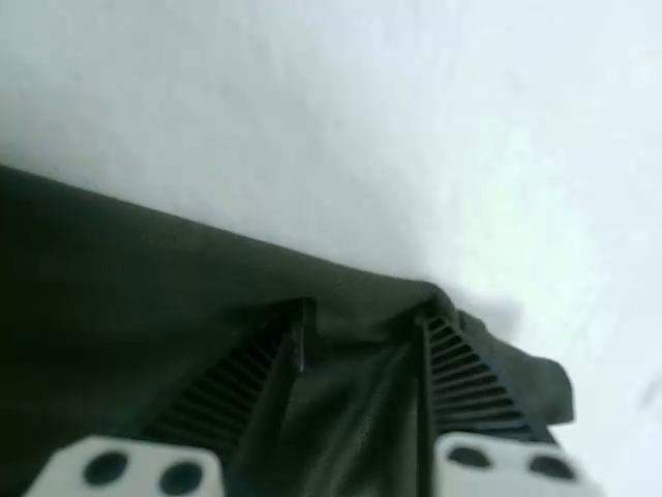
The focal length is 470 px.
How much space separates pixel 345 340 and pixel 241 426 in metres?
0.041

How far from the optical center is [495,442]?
7.8 cm

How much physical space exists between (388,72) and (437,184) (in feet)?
0.091

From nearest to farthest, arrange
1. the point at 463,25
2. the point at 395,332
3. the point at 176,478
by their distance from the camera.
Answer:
the point at 176,478
the point at 463,25
the point at 395,332

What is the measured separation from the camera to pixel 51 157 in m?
0.109

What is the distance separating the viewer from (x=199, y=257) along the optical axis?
0.117 meters

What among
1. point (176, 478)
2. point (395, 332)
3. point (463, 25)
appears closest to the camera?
point (176, 478)

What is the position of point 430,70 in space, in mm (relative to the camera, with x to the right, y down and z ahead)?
(20, -39, 103)

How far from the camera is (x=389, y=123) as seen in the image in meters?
0.106

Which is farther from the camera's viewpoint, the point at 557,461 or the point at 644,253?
the point at 644,253

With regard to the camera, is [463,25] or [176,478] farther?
[463,25]

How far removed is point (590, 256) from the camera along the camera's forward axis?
0.118 meters

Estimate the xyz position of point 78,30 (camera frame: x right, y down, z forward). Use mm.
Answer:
(-57, -47, 100)

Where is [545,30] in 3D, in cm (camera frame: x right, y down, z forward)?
(4.4, -4.7, 10.1)

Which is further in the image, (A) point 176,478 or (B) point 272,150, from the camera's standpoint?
(B) point 272,150

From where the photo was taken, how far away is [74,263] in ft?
0.382

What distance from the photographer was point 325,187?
111 mm

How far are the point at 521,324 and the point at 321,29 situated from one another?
3.48 inches

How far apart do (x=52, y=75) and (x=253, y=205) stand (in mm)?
52

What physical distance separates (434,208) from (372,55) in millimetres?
38

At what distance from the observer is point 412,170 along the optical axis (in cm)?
11.0

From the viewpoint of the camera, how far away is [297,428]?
0.417 feet

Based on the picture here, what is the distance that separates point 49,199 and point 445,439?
0.334 feet
